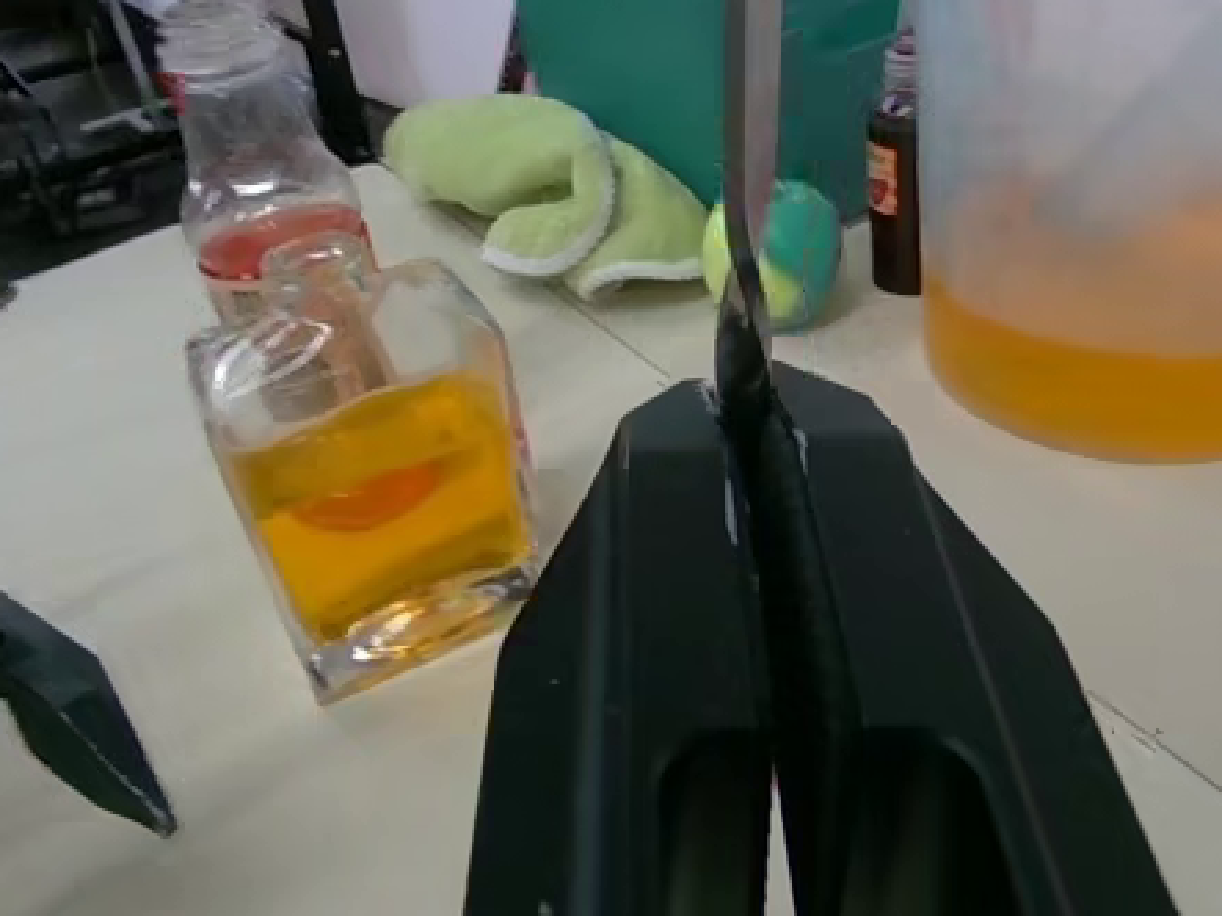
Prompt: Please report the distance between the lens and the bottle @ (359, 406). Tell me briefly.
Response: Relative to the camera, the bottle @ (359, 406) sits at a depth of 30.9 centimeters.

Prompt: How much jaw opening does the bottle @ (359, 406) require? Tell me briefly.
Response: Width-wise, the bottle @ (359, 406) comes in at 8.6 centimeters.

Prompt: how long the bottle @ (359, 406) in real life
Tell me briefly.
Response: At its longest, the bottle @ (359, 406) measures roughly 13.9 centimeters.

